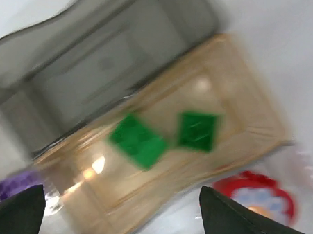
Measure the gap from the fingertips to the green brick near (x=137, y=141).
~8.6cm.

